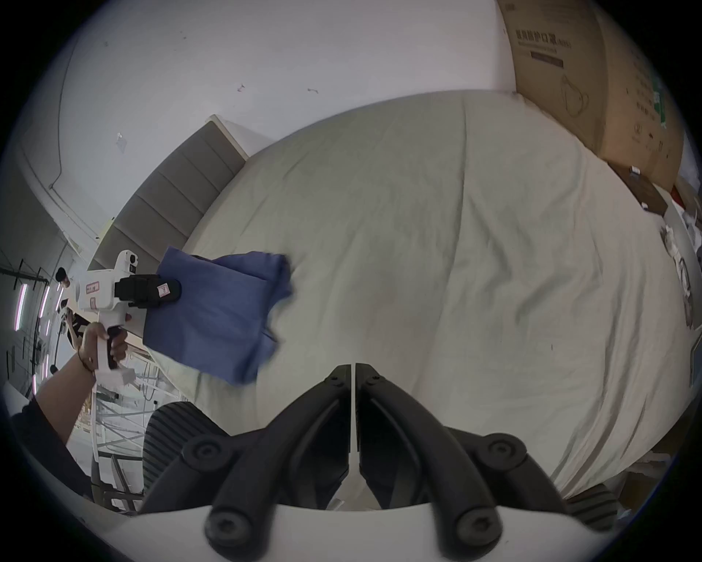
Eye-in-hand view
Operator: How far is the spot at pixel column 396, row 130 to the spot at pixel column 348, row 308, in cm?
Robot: 50cm.
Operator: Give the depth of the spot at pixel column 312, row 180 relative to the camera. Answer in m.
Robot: 0.46m.
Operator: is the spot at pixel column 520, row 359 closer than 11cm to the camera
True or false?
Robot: False.
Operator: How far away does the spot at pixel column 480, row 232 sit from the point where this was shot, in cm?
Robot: 23cm.
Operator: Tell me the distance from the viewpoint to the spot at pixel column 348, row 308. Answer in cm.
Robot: 25cm.
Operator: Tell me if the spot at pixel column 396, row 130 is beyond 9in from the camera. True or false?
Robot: True.
